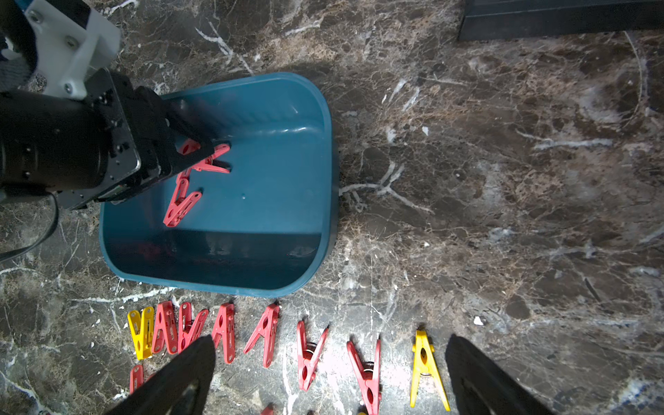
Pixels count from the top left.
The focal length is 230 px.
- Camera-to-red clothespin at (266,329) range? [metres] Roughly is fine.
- Its depth is about 0.23 metres.
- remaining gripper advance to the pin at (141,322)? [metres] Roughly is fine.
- Still 0.13 metres.
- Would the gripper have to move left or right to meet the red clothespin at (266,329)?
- I'm going with left.
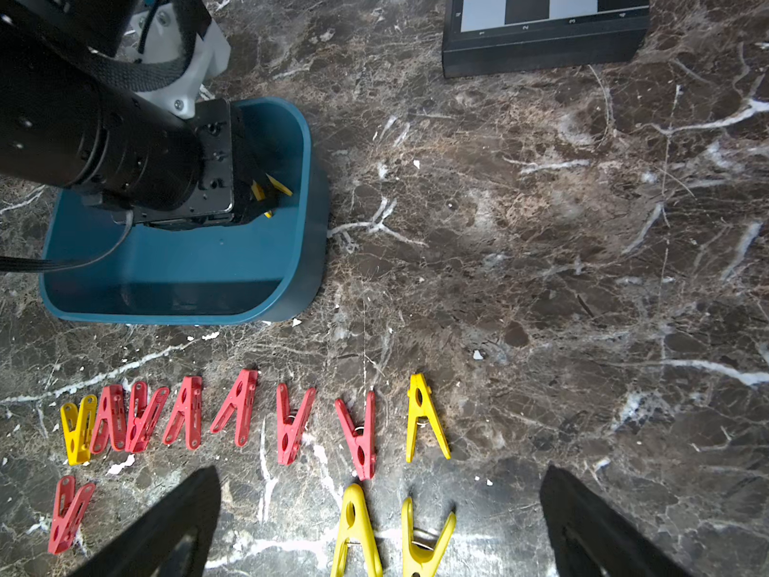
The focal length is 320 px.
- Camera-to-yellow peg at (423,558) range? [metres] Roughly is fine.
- Its depth is about 0.21 metres.
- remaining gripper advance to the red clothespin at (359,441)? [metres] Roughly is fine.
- Still 0.10 metres.
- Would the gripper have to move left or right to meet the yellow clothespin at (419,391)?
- I'm going with right.
